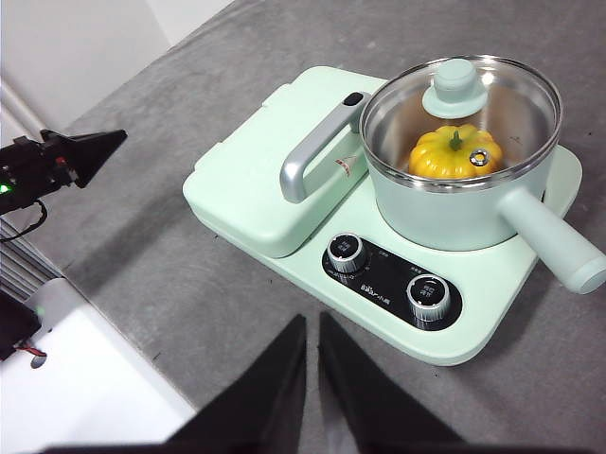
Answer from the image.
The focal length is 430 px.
**depth from camera for the surface at <566, 418>**
327 mm or so.

**Where along the depth axis is the surface at <9, 169>, counting from the camera?**
The depth is 421 mm.

**distance from camera to the surface at <10, 367>?**
It's about 499 mm away.

**Please identify which of the surface at <166, 278> and the surface at <466, 258> is nearest the camera.**
The surface at <466, 258> is nearer.

